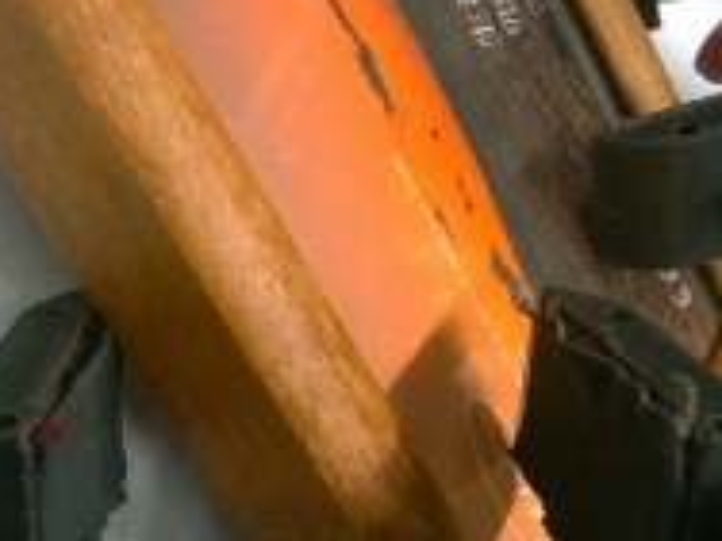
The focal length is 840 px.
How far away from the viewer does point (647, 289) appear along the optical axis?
14.8cm

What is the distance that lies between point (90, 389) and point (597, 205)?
0.284ft

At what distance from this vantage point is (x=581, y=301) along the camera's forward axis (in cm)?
9.3

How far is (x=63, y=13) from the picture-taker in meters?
0.070

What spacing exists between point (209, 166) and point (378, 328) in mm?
38

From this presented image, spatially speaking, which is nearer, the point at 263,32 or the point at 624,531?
the point at 624,531

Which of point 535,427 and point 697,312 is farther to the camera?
point 697,312

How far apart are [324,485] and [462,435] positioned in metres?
0.022

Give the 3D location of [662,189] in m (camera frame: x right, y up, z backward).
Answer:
(0.042, 0.011, -0.126)

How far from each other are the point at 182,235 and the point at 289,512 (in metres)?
0.033

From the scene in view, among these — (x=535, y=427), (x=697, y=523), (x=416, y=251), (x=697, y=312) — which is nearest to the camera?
(x=697, y=523)

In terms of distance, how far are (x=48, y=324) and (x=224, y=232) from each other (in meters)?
0.023

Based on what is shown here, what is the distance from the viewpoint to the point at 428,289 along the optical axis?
113 mm

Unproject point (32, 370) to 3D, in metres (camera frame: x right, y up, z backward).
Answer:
(-0.030, -0.009, -0.073)

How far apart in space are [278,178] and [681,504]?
0.184 feet

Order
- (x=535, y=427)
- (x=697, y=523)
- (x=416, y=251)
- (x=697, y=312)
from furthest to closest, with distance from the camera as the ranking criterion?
(x=697, y=312)
(x=416, y=251)
(x=535, y=427)
(x=697, y=523)

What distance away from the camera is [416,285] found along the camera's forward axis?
11.2 centimetres

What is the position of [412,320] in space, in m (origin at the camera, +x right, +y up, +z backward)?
(0.006, -0.007, -0.109)

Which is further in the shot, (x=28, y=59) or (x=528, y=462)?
(x=528, y=462)

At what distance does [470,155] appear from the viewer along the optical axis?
0.417 ft

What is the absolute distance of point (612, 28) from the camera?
0.510 ft

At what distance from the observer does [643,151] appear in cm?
12.4

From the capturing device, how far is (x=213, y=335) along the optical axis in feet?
0.246
